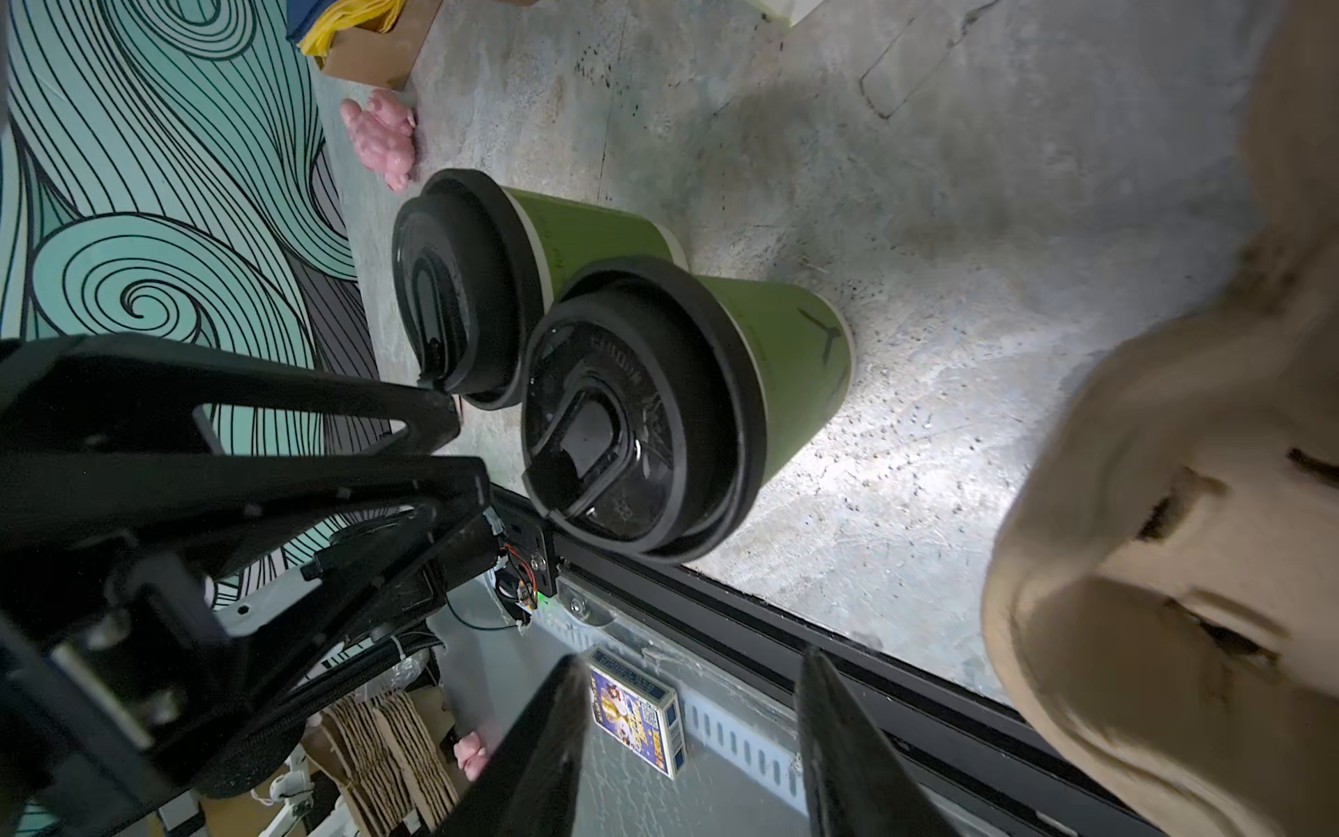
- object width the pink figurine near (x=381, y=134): 5.0 cm.
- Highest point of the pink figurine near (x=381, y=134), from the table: 4.1 cm.
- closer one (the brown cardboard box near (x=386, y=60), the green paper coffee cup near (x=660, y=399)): The green paper coffee cup.
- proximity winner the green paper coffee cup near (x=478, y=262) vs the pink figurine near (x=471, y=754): The green paper coffee cup.
